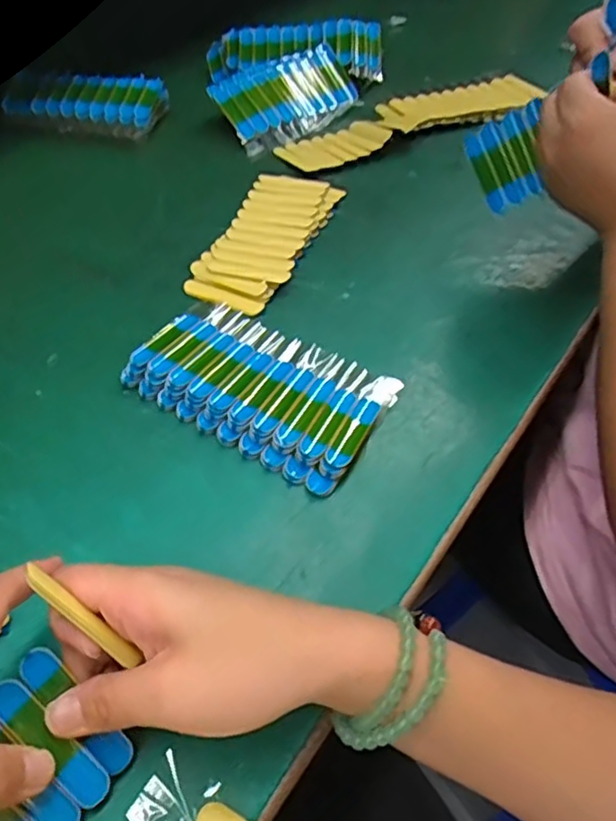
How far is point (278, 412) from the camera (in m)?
0.392
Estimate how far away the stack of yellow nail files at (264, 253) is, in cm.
50.5
